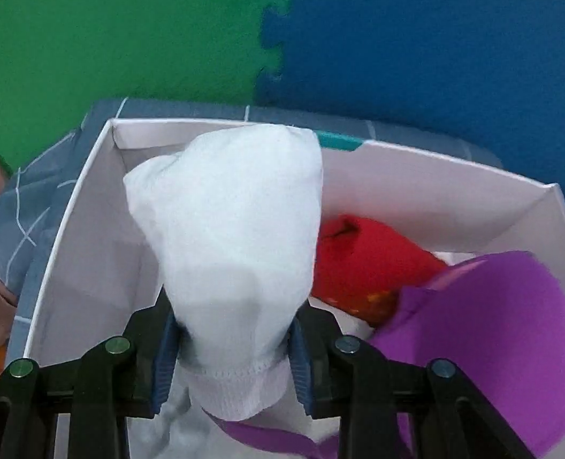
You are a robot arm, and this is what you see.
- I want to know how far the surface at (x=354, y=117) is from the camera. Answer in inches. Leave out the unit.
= 14.1
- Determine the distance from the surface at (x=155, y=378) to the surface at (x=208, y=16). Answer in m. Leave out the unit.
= 0.305
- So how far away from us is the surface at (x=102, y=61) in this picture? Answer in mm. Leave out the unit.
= 291
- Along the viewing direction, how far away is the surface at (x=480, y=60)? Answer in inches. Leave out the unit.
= 10.3
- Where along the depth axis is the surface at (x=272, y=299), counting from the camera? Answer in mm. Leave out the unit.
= 104
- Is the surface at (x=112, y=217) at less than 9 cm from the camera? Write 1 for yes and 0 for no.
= 0
